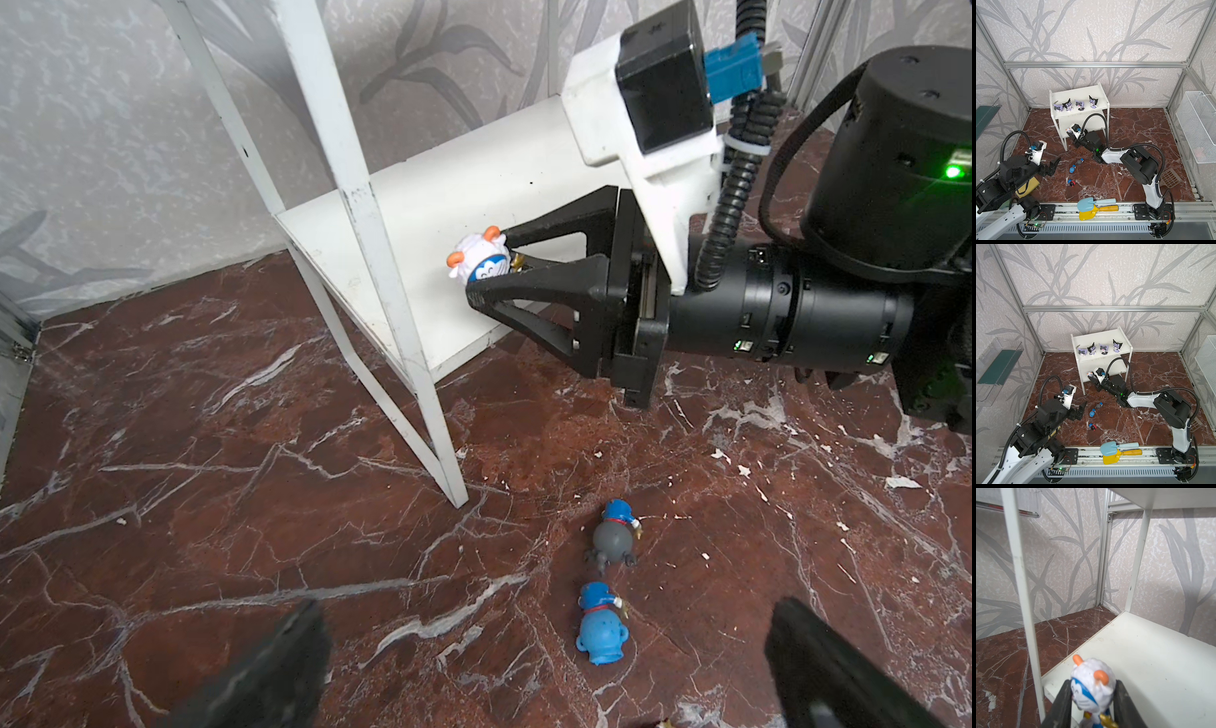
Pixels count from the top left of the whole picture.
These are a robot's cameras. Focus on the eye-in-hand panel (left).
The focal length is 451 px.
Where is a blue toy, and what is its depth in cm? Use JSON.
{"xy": [600, 625], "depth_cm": 30.4}
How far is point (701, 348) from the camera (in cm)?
21.8
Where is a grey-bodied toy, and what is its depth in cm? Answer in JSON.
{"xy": [612, 538], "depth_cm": 33.8}
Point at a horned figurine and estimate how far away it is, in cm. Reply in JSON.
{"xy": [480, 261], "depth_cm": 23.2}
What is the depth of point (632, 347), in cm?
20.6
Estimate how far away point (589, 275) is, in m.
0.20
